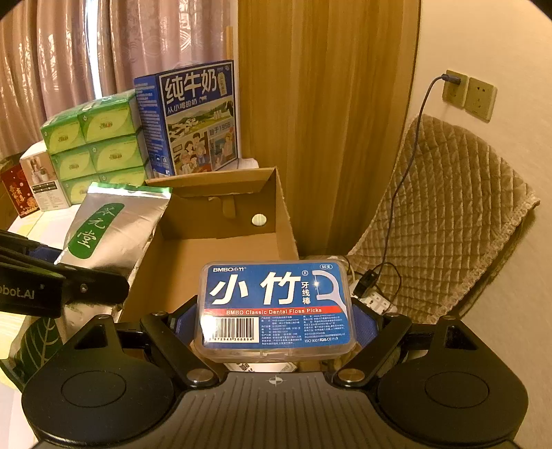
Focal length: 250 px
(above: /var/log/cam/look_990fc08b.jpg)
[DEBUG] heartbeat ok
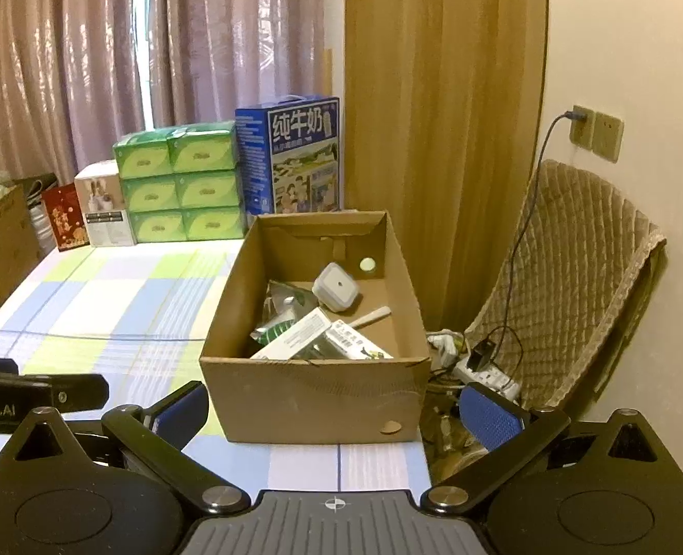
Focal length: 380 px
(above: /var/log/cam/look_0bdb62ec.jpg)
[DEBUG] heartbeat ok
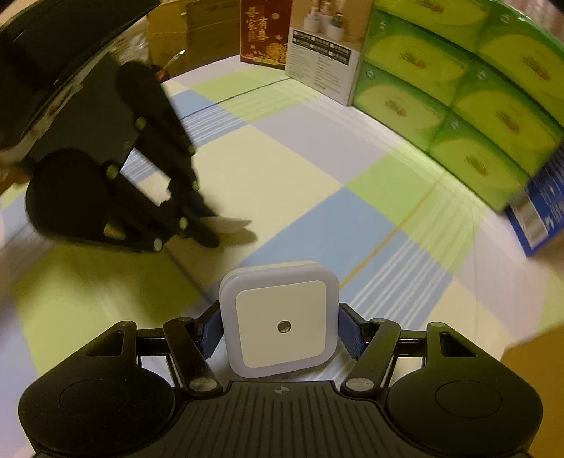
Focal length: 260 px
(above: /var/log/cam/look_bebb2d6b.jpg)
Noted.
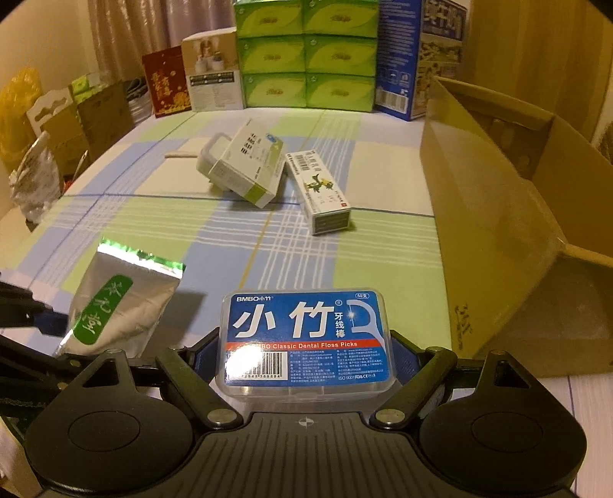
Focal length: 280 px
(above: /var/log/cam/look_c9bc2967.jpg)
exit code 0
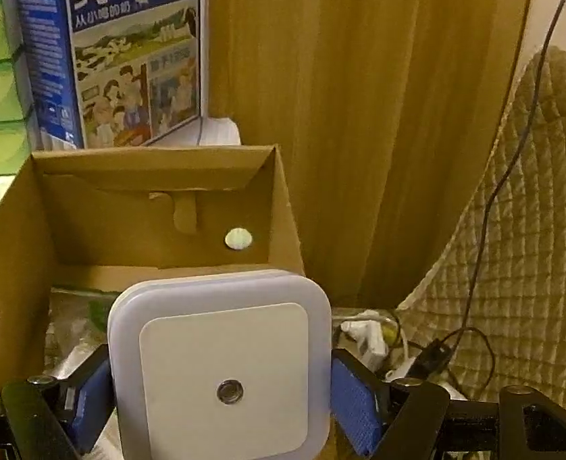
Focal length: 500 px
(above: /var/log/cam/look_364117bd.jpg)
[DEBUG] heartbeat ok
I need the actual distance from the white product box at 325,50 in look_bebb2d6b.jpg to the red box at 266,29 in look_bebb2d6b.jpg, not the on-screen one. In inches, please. Around 4.7 inches, point to point.
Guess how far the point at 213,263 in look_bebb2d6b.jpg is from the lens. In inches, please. Its depth is about 8.1 inches.
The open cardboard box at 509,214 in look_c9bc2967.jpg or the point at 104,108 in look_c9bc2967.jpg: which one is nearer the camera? The open cardboard box at 509,214 in look_c9bc2967.jpg.
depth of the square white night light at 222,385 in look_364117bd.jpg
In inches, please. Roughly 4.8 inches.
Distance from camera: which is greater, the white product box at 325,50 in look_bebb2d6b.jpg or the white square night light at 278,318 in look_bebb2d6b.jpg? Looks like the white product box.
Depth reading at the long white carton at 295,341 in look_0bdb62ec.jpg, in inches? Approximately 15.1 inches.
